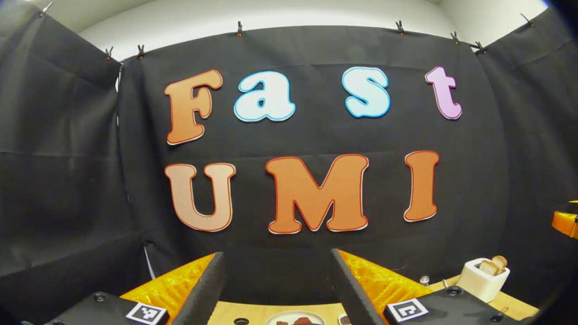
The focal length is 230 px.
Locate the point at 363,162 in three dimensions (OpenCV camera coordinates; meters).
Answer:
(0.261, -0.001, 0.751)

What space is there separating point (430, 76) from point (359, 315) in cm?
103.4

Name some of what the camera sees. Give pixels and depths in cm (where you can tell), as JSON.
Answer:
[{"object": "white chopstick holder", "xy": [482, 279]}, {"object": "small plate", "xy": [291, 319], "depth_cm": 59.6}]

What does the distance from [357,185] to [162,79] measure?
94.8 centimetres

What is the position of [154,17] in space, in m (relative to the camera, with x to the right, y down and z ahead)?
(-0.725, -0.920, 0.811)

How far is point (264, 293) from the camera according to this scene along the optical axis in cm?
75.9

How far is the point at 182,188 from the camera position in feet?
2.608

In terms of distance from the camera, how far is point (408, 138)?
29.84 inches

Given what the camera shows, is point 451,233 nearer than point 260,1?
Yes

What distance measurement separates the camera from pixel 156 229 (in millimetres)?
818

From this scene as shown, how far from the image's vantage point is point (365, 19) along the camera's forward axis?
0.816 metres

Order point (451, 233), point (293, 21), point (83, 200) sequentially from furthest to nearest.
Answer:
point (293, 21) > point (451, 233) > point (83, 200)

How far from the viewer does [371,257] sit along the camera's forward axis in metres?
0.741

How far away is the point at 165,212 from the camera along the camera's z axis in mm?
834

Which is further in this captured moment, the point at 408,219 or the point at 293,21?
the point at 293,21

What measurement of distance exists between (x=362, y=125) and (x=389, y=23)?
0.670 m

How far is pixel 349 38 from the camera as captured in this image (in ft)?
2.588

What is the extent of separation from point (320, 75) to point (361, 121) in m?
0.247
